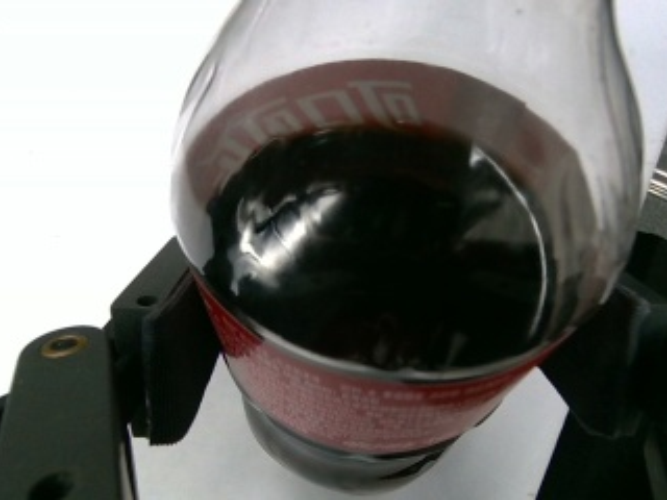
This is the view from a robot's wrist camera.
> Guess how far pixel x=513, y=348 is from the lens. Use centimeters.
6.5
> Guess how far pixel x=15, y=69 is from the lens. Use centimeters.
26.9
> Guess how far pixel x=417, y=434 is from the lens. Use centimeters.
7.7
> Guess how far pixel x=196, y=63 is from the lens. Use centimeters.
27.3
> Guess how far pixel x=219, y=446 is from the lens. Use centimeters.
15.8
